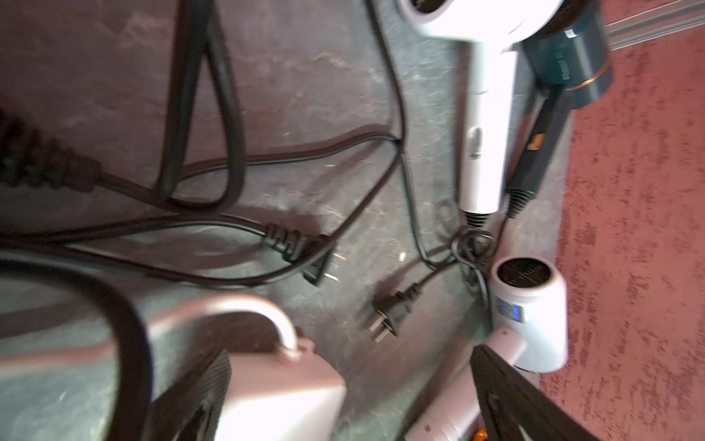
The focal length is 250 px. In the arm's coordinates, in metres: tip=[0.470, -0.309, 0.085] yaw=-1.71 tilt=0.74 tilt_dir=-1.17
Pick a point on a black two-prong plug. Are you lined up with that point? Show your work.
Black two-prong plug: at (393, 307)
Where the gripper would land, going straight down: (281, 299)
Offset right in the picture ≈ 0.081 m
Offset up in the picture ≈ -0.022 m
Picture right, in the arm's axes = (cos(yaw), sin(yaw)) = (cos(-1.71), sin(-1.71)) = (-0.139, -0.990)
Picture up, in the arm's axes = (-sin(yaw), cos(yaw)) = (0.990, -0.139)
Move = offset right × picture right + offset up × picture up = 0.081 × (-0.139, -0.990) + (-0.022) × (0.990, -0.139) = (-0.033, -0.077) m
New position = tip + move = (0.470, -0.309) + (-0.033, -0.077) = (0.437, -0.386) m
Distance to move = √((-0.033)² + (-0.077)²) = 0.084 m
Lined up (within 0.02 m)? 0.084 ≥ 0.02, so no
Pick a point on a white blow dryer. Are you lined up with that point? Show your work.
White blow dryer: at (495, 23)
Where the gripper would land, going straight down: (281, 299)
Offset right in the picture ≈ 0.138 m
Offset up in the picture ≈ 0.167 m
Picture right, in the arm's axes = (cos(yaw), sin(yaw)) = (cos(-1.71), sin(-1.71)) = (-0.139, -0.990)
Picture up, in the arm's axes = (-sin(yaw), cos(yaw)) = (0.990, -0.139)
Move = offset right × picture right + offset up × picture up = 0.138 × (-0.139, -0.990) + 0.167 × (0.990, -0.139) = (0.146, -0.160) m
New position = tip + move = (0.470, -0.309) + (0.146, -0.160) = (0.616, -0.469) m
Distance to move = √(0.146² + (-0.160)²) = 0.217 m
Lined up (within 0.02 m)? 0.217 ≥ 0.02, so no
